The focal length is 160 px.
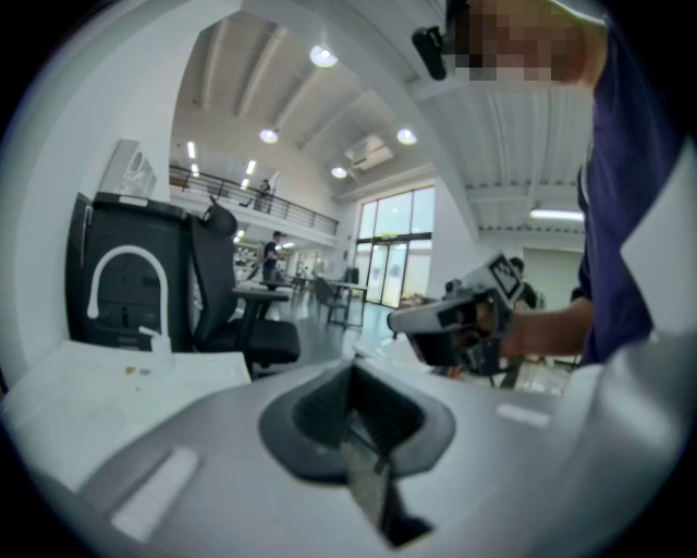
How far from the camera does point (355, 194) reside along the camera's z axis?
6384 mm

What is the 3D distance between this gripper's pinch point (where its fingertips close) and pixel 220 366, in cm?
56.5

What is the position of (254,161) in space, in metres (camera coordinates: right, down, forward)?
(-3.314, -4.085, 4.464)

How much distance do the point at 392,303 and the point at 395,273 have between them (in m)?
1.029

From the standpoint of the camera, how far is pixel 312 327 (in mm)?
2421

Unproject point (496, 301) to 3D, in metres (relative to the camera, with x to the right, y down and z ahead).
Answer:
(0.175, 0.026, 0.157)

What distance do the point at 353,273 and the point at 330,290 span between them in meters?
3.900

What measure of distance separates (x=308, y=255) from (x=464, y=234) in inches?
226.97

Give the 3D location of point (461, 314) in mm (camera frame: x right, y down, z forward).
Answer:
(131, 41, 169)

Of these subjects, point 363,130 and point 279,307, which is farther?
point 363,130

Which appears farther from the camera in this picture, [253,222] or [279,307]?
[253,222]

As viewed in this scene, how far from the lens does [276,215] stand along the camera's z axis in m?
5.541

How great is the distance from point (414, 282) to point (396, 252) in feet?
4.059

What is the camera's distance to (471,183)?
6.545 ft

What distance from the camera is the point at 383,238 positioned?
5847mm

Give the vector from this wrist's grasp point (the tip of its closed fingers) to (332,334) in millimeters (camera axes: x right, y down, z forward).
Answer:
(-262, 737, 2196)

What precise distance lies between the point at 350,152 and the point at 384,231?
3.054 m

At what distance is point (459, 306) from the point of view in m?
0.170

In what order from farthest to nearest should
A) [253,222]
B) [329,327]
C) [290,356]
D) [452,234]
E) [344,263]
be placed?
1. [344,263]
2. [253,222]
3. [452,234]
4. [329,327]
5. [290,356]

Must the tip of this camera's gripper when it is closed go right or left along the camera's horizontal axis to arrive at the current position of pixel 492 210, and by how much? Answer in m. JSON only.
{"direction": "right", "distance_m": 2.793}

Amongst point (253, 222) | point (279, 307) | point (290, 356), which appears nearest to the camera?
point (290, 356)

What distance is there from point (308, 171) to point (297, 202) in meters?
1.360

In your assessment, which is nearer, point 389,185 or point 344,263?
point 389,185

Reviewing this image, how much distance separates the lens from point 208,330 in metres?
0.594

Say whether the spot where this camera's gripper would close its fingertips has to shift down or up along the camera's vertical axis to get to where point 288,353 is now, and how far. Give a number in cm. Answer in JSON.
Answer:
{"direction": "down", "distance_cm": 28.5}

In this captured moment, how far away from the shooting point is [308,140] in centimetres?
475.5

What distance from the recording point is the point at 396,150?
14.678ft
